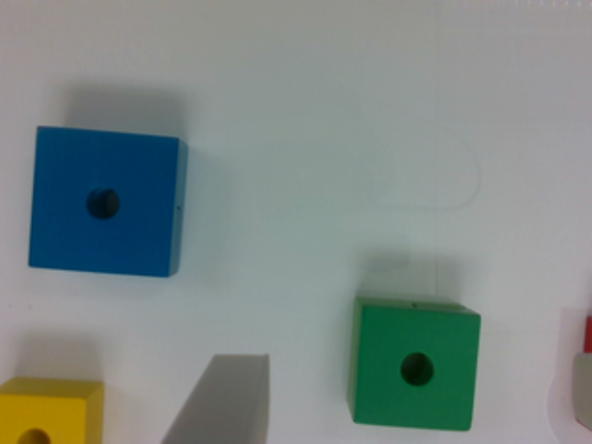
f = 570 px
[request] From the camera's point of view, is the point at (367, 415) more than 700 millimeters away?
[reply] No
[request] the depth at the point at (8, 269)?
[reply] 298 millimeters
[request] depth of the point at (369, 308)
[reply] 273 millimeters
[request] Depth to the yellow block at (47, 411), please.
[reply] 274 millimeters
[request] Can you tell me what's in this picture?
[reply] Colourful blocks, some with a round hole in them, are spread out on a pale surface, with a grey shape at the bottom edge and something red and whitish at the right edge.
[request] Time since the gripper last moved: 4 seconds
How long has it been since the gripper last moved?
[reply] It has been 4 seconds since the gripper last moved.
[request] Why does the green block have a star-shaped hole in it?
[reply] The hole in the green block is actually round, not star-shaped.
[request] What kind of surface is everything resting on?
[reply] Everything is on a smooth, whitish surface.
